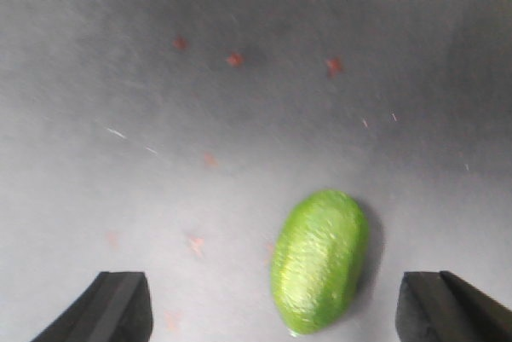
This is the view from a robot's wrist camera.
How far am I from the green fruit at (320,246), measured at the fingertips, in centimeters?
10.5 cm, roughly.

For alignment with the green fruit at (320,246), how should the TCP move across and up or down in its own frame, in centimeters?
You'd move 2.7 cm right and 3.7 cm down.

